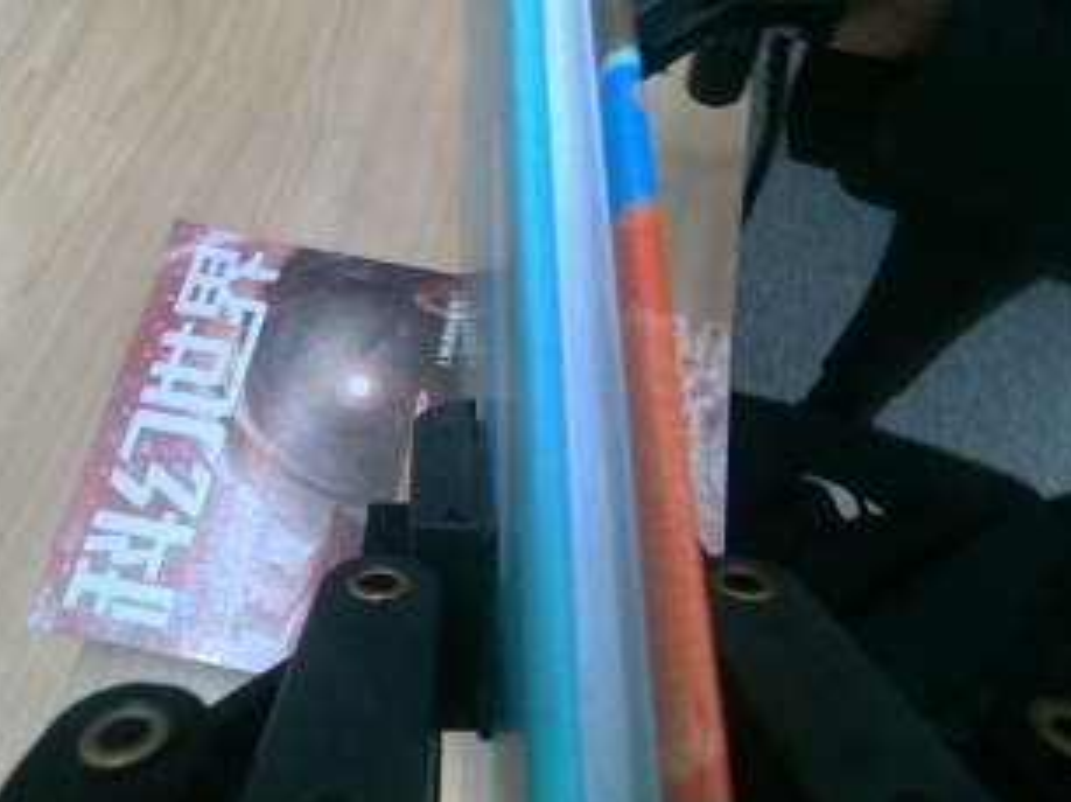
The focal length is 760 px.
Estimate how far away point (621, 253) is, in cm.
7.4
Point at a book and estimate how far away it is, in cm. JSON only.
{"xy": [292, 358], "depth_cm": 32.7}
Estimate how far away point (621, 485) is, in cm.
6.4
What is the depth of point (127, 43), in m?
0.45
